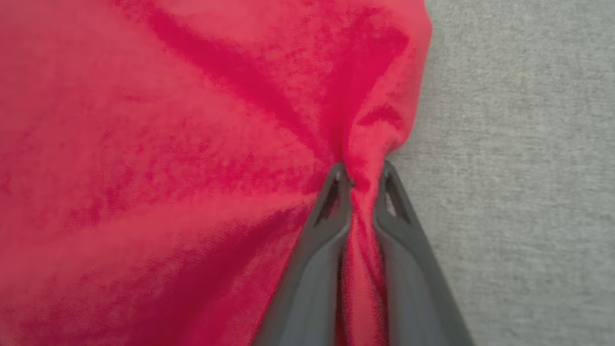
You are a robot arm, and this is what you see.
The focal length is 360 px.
### What's the distance between point (613, 17) and point (92, 173)?
A) 11 cm
B) 19 cm
B) 19 cm

### What's the distance between point (270, 56) and point (292, 189)?
A) 15 cm
B) 8 cm
C) 4 cm
D) 2 cm
C) 4 cm

### What's the distance between point (533, 252) and point (318, 41)?
A) 5 cm
B) 9 cm
C) 16 cm
B) 9 cm

### Along the viewing direction, how far away is point (92, 173)?
A) 11 cm
B) 28 cm
C) 17 cm
A) 11 cm

